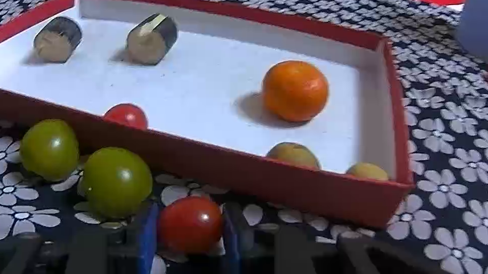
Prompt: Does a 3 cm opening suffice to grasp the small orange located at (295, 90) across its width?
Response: no

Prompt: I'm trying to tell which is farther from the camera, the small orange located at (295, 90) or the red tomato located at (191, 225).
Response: the small orange

